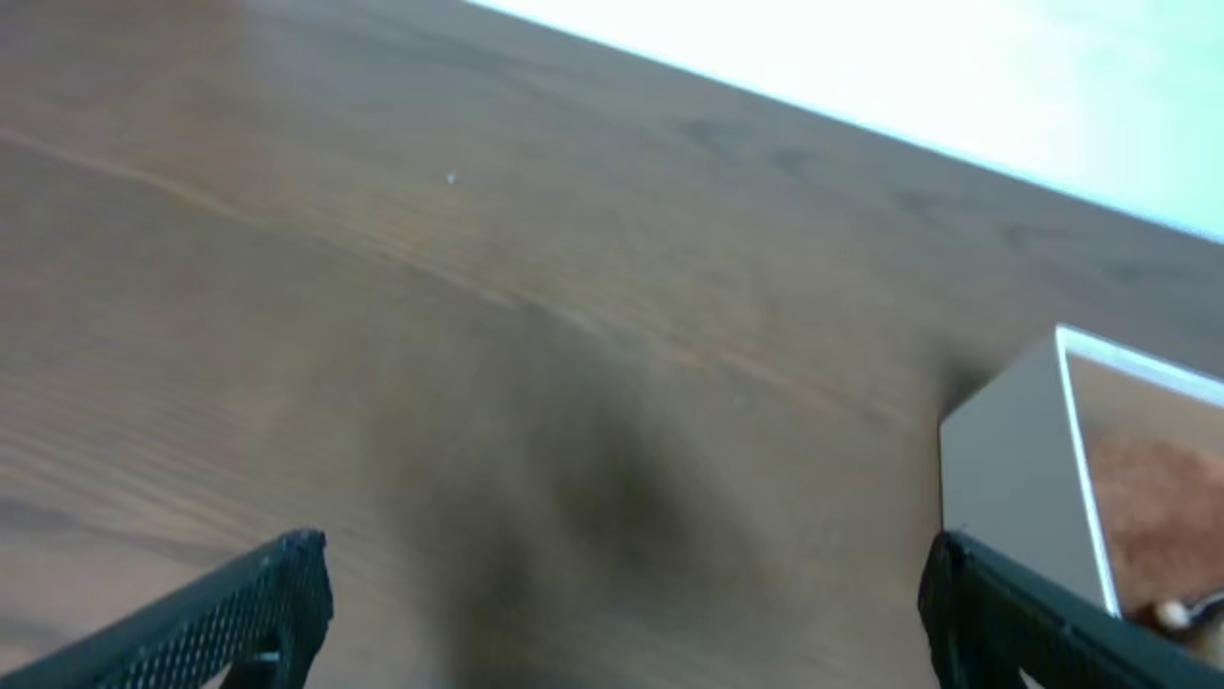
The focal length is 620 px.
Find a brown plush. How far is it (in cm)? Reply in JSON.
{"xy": [1158, 479], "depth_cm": 28.6}
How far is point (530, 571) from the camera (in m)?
0.289
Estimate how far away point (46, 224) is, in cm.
35.4
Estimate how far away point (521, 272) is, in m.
0.399
